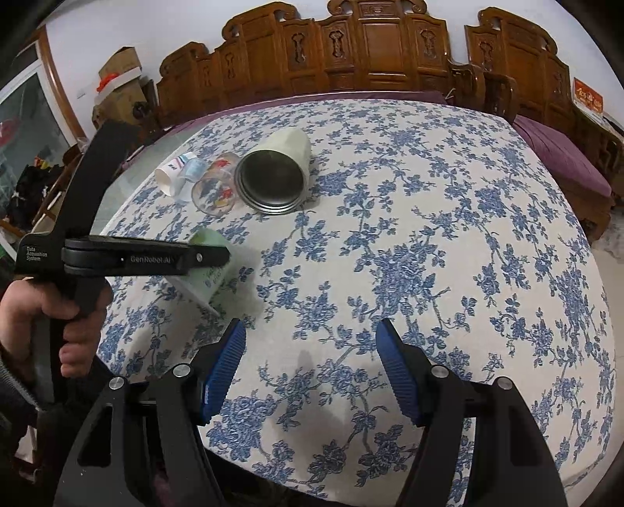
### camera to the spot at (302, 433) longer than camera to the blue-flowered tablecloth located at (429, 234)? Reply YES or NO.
NO.

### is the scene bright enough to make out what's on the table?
Yes, the tabletop is well lit and the items on it are easy to see.

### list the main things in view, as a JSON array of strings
["round table", "floral tablecloth", "cream metal-lined container", "clear cup", "small white cup", "pale green item", "carved wooden bench", "cardboard boxes", "hand holding a black gripper"]

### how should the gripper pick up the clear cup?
Close gently around its sides with light force, since thin clear walls could crush or crack, and avoid knocking its neighbours.

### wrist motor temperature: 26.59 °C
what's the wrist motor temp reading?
26.59 °C

